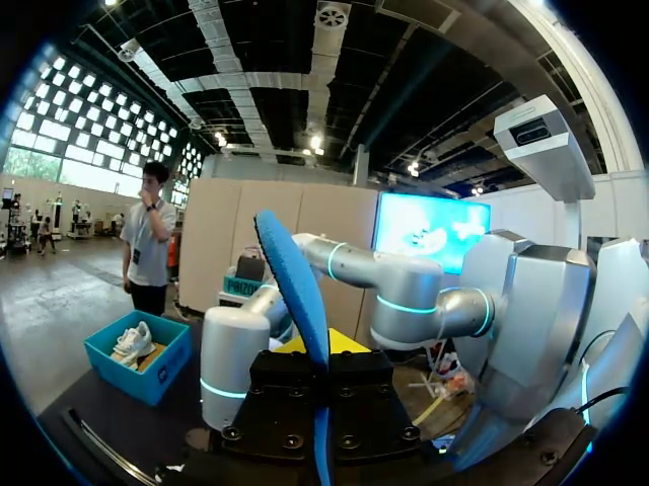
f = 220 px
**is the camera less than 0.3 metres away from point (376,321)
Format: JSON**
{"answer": false}

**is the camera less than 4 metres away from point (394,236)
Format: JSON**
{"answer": true}

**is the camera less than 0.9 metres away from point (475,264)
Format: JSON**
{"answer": true}

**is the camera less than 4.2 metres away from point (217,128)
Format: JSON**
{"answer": false}

